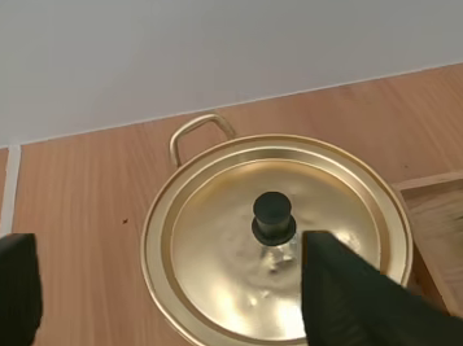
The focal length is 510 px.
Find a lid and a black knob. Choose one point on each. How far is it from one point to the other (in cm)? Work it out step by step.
Lid: pixel (227, 223), depth ≈ 33.1 cm
Black knob: pixel (273, 226), depth ≈ 30.1 cm
Gap across the image ≈ 2.7 cm
Depth gap = 33.1 - 30.1 = 3.0 cm
Distance = √(gap across the image² + depth gap²) = √(2.7² + 3.0²) = 4.0 cm
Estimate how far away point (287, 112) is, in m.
0.503
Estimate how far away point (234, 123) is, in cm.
49.9
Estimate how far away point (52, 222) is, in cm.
43.4
